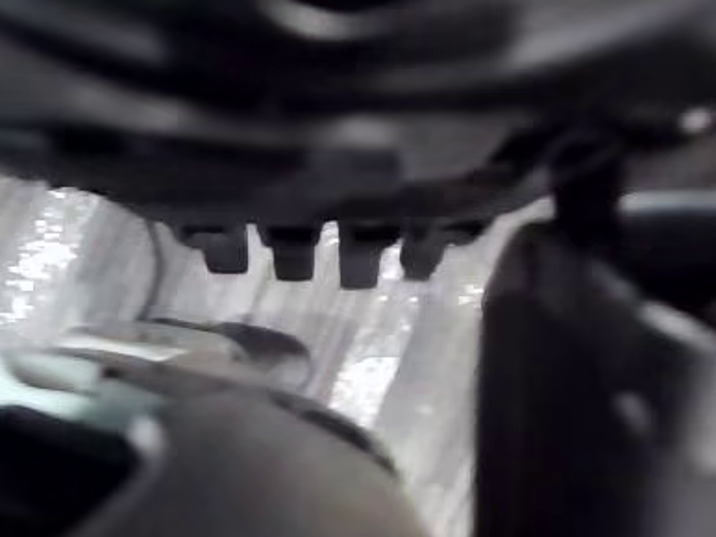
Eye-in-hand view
Question: Which sits closer to the camera, the point at (528, 106) or the point at (278, 452), in this frame?
Answer: Of the point at (528, 106) and the point at (278, 452), nearest the camera position is the point at (528, 106).

Question: Find the depth of the point at (39, 169).
Answer: From the viewpoint of this photo, the point at (39, 169) is 6 cm away.

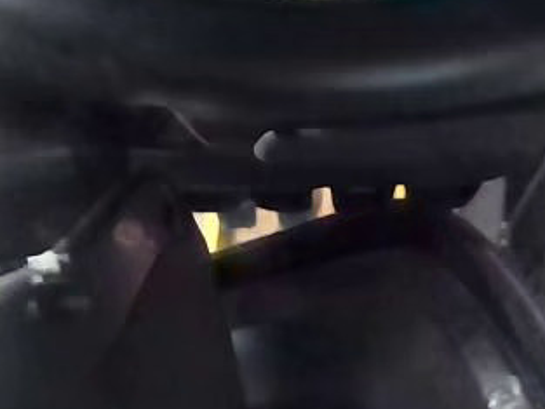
Question: Which sits closer to the camera, the point at (453, 301) or the point at (94, 65), in this frame?
Answer: Of the point at (453, 301) and the point at (94, 65), nearest the camera position is the point at (94, 65).

Question: Find the depth of the point at (67, 256).
Answer: From the viewpoint of this photo, the point at (67, 256) is 5 cm away.

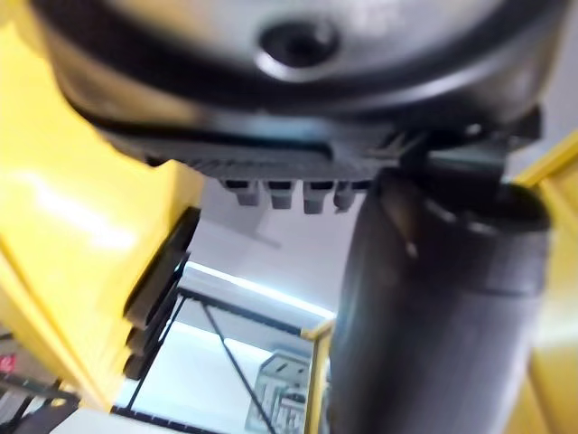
Question: Find the depth of the point at (396, 314).
Answer: From the viewpoint of this photo, the point at (396, 314) is 5 cm away.

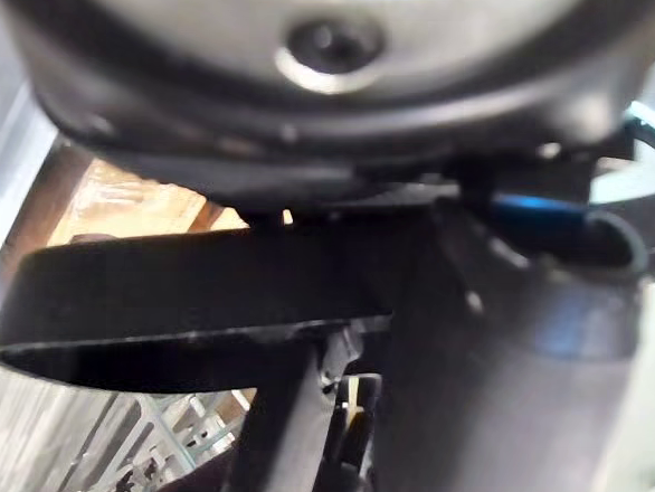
Question: Find the depth of the point at (96, 48).
Answer: From the viewpoint of this photo, the point at (96, 48) is 5 cm away.

